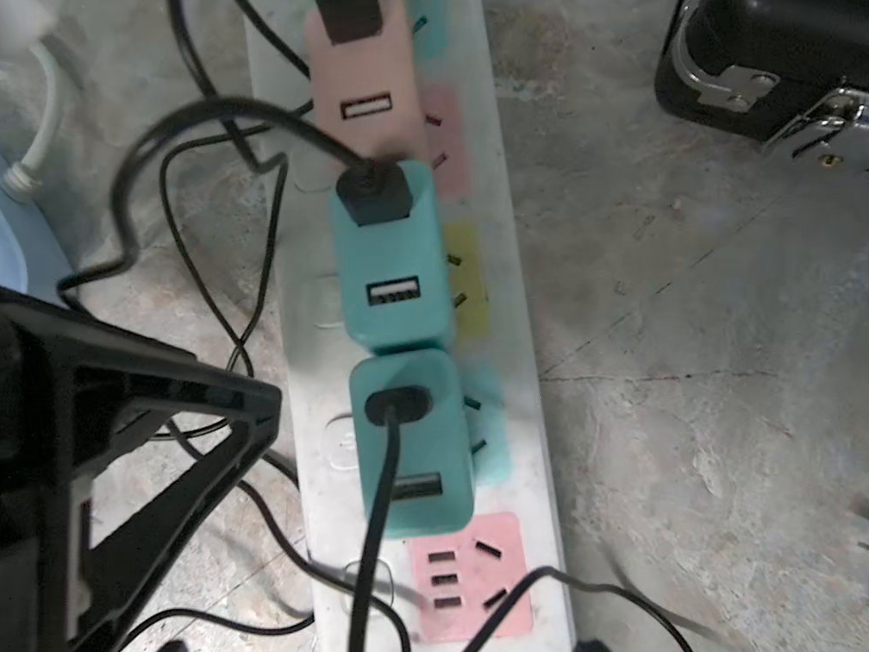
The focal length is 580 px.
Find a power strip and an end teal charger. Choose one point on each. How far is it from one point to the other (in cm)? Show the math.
Power strip: pixel (514, 492), depth: about 17.3 cm
End teal charger: pixel (433, 425), depth: about 13.3 cm
Offset in the image plane: about 3.7 cm
Depth offset = 17.3 - 13.3 = 4.0 cm
Distance = sqrt(offset in the image plane^2 + depth offset^2) = sqrt(3.7^2 + 4.0^2) = 5.4 cm
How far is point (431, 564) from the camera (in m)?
0.17
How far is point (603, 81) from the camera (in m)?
0.21
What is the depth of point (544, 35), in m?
0.21
